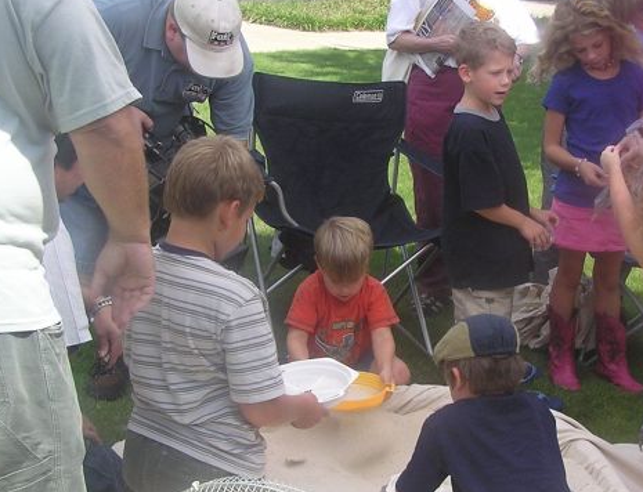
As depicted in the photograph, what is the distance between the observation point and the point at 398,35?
4922 mm

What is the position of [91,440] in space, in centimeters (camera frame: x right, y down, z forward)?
(-68, 57, 320)

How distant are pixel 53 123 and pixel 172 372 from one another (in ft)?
2.88

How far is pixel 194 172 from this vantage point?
2518 mm

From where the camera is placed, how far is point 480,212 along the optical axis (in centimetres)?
393

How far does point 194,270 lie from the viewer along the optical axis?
2535 millimetres

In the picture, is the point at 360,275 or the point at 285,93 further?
the point at 285,93

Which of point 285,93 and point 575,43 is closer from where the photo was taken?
point 575,43

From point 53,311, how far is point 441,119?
3.21m

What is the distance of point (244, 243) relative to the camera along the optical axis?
4355mm

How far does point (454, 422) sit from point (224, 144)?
864 mm

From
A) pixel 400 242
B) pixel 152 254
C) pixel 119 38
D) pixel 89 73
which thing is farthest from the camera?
pixel 400 242

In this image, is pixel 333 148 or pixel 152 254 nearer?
pixel 152 254

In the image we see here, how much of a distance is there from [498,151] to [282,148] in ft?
3.80

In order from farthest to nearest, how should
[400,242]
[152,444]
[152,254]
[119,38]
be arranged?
[400,242]
[119,38]
[152,444]
[152,254]

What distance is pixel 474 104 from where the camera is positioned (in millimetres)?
3928

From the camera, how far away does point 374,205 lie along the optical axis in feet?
15.4

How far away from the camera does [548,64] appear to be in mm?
4107

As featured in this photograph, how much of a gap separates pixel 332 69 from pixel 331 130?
228 inches

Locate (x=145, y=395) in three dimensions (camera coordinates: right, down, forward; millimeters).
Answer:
(-443, 378, 2736)

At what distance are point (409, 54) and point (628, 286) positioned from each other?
1.51m

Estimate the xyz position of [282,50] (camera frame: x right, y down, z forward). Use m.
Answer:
(-0.42, -2.12, 11.56)

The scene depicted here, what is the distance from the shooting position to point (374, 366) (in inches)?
161
